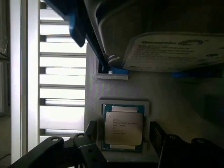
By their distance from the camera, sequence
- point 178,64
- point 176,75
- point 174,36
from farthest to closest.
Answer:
point 176,75 > point 178,64 > point 174,36

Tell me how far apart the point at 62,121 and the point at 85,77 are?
6.5 cm

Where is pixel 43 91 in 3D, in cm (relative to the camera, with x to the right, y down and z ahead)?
(-8.7, 0.7, 17.6)

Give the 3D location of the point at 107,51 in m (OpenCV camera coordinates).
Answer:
(-0.002, -0.017, 0.069)

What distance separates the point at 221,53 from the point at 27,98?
0.198m

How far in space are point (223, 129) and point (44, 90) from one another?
0.225m

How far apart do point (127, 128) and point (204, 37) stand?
0.126 m

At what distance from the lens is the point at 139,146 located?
0.515ft

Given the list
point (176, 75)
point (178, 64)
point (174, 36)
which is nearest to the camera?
point (174, 36)

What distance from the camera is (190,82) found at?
0.163m

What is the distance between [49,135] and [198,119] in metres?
0.187

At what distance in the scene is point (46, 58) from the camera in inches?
6.84

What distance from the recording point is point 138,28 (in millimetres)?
42

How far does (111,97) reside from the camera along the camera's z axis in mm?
165

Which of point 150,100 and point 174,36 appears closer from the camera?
point 174,36

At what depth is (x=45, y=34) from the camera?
17.2 cm

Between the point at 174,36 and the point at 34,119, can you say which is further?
the point at 34,119

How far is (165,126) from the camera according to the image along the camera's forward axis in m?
0.166

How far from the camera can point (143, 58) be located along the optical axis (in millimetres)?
84

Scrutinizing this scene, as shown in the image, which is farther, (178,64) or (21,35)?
(21,35)

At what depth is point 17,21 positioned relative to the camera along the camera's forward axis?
0.169m

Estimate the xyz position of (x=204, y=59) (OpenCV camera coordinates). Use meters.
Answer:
(0.054, -0.015, 0.079)

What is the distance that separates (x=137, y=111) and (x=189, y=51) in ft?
0.340
